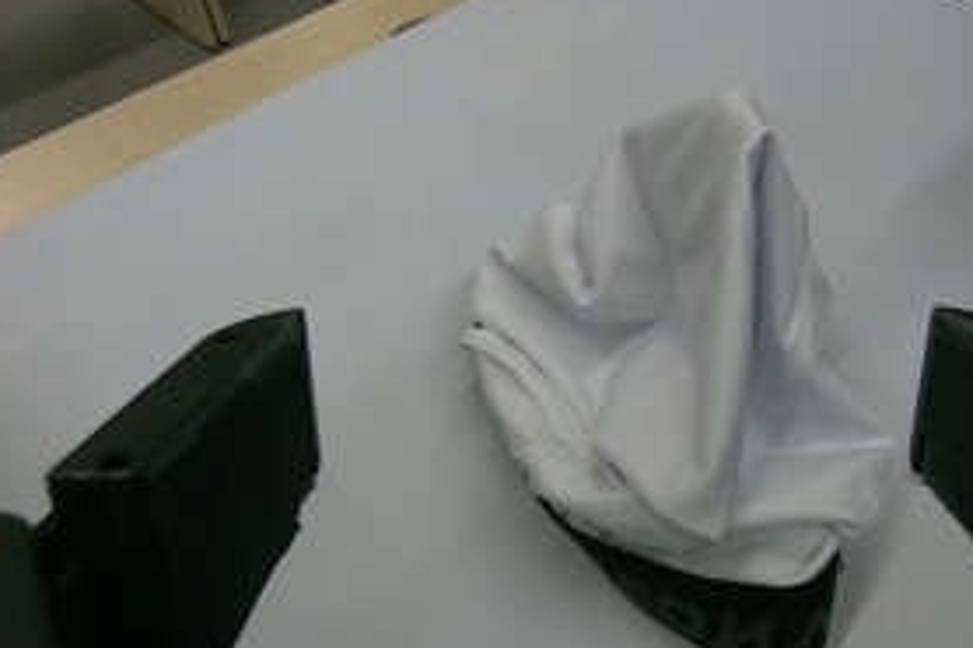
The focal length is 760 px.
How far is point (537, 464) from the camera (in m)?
0.235
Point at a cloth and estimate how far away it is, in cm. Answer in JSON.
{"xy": [680, 383], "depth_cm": 22.6}
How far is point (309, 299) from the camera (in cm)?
34.1
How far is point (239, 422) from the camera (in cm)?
7.8
